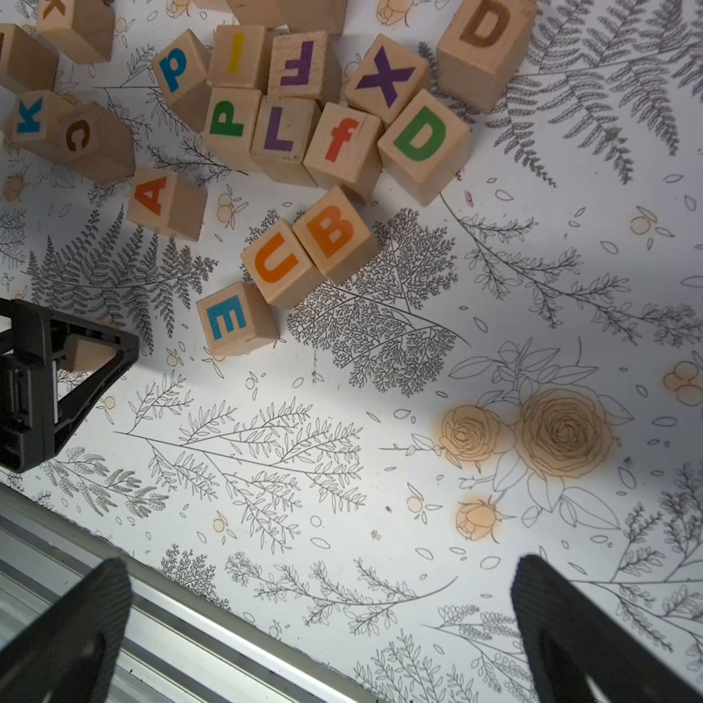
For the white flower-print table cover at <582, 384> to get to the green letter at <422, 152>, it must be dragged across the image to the left.
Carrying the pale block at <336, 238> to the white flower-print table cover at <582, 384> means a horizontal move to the right in the frame.
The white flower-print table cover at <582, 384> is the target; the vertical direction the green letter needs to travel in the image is down.
